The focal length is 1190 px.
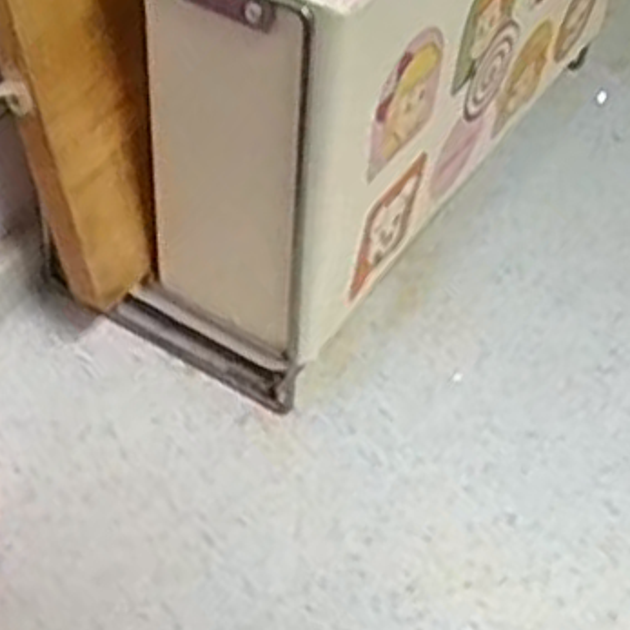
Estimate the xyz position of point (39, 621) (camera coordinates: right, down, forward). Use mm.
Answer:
(-116, 128, 510)

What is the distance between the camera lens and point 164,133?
0.507 metres

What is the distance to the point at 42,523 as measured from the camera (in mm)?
542

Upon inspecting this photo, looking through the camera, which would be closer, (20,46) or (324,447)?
(20,46)

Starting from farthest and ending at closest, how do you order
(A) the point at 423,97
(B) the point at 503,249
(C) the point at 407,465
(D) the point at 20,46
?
(B) the point at 503,249 > (C) the point at 407,465 > (A) the point at 423,97 > (D) the point at 20,46

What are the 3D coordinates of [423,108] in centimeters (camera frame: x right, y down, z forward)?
(4.9, -9.2, 52.8)

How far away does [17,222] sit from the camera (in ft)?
1.963

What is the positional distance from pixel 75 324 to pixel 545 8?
0.977 ft

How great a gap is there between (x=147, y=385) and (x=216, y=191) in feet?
0.429

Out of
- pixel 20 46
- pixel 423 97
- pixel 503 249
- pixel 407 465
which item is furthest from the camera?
pixel 503 249

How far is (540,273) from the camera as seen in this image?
66.7 centimetres

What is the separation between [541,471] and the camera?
58.2 cm

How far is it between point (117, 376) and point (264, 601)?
14.2 centimetres

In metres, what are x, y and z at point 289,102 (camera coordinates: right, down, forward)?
(-0.010, -0.080, 0.448)

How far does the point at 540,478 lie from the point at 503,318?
0.101 meters

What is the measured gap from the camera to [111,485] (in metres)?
0.558

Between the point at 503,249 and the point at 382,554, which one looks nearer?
the point at 382,554

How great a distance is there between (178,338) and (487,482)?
169 millimetres

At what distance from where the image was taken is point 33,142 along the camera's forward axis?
504 mm

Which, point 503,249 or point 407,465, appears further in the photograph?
point 503,249

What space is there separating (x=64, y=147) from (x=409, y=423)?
21.6cm

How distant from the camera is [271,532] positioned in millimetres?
549

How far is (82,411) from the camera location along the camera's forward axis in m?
0.584
